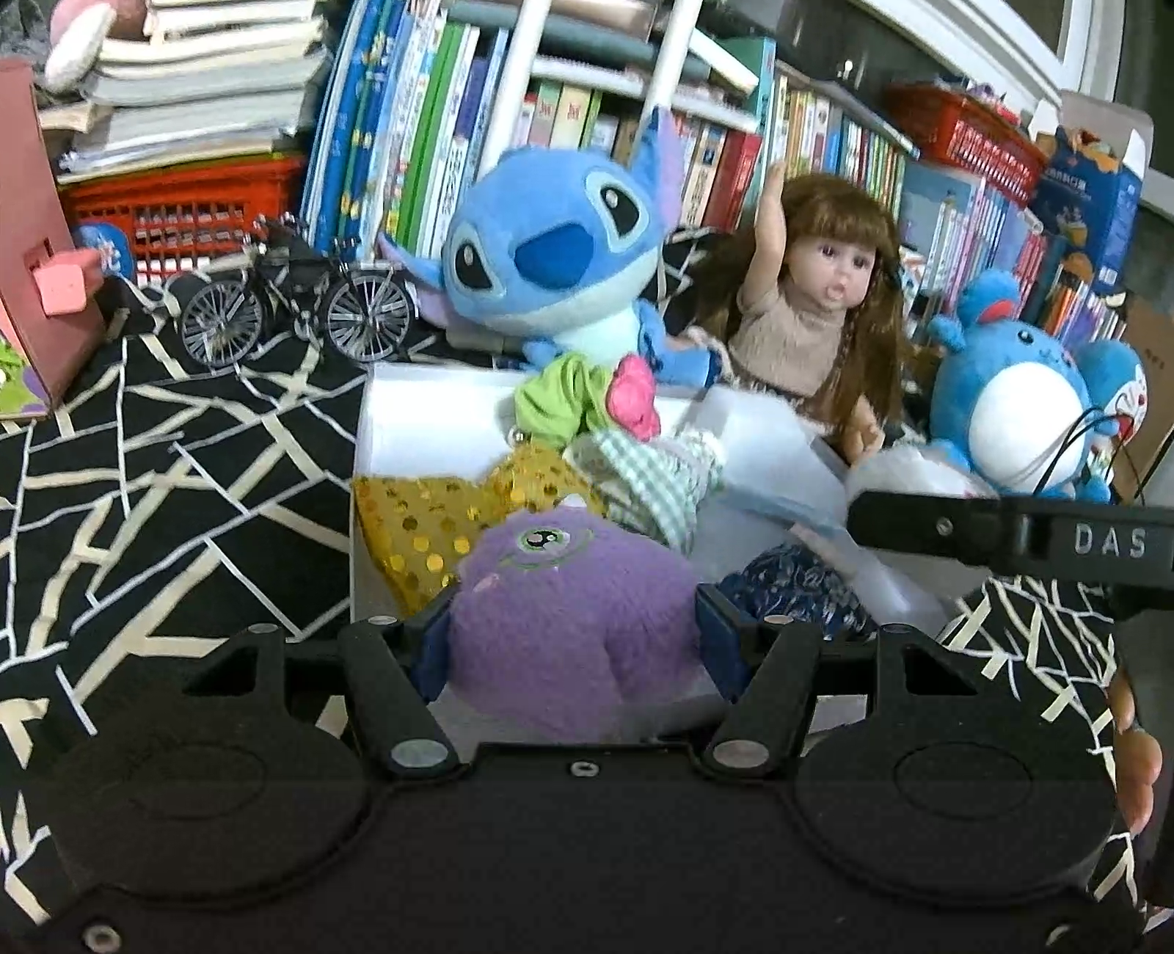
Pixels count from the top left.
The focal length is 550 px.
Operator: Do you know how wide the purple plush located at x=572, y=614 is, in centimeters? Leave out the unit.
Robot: 6.2
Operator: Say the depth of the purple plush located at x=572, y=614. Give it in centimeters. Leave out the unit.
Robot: 12.1
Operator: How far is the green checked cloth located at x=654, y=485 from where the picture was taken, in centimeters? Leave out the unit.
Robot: 24.7
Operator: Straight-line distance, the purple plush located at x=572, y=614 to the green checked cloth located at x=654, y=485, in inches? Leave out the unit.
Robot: 5.2
